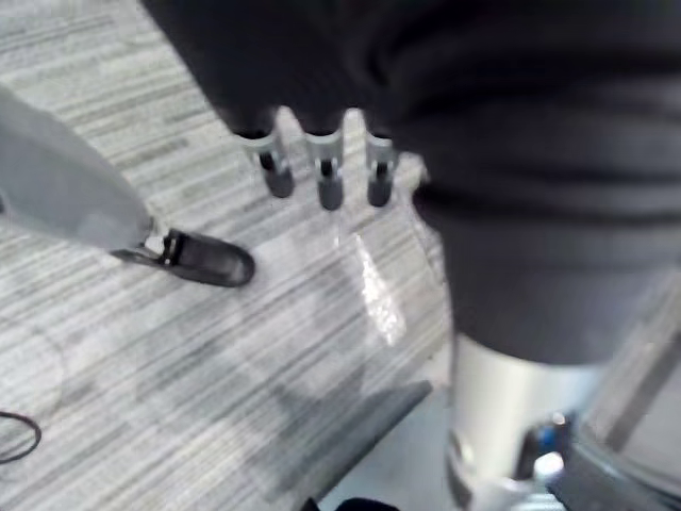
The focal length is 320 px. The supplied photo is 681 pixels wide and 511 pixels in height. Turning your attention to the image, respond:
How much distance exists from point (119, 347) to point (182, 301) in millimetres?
95

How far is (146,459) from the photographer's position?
1.434ft

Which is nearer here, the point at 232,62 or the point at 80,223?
the point at 232,62

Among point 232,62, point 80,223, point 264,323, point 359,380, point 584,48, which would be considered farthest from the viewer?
point 359,380

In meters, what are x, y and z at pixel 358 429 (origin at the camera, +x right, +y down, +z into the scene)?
(0.016, 0.300, 0.576)

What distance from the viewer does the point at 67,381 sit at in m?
0.408

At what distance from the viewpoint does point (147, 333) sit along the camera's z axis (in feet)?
1.466

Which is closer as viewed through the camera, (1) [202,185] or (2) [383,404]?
(1) [202,185]

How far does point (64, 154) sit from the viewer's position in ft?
0.613

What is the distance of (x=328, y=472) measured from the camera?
54.8 cm

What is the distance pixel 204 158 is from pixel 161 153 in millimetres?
57

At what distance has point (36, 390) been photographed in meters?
0.396

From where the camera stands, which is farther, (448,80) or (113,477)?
(113,477)

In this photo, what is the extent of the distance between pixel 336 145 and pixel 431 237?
0.558 meters

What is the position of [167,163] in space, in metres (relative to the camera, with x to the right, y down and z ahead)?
(-0.264, -0.144, 0.468)

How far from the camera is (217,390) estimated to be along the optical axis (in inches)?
18.90

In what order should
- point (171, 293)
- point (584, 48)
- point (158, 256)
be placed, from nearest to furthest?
point (584, 48) < point (158, 256) < point (171, 293)

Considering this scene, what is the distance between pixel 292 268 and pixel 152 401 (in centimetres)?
27.1

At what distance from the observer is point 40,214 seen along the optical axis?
189mm

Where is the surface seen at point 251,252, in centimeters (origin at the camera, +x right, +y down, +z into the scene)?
(-15.5, -1.6, 51.1)

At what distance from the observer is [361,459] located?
57.6 cm

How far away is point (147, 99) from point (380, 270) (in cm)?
45.3

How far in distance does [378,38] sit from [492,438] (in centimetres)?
8.0
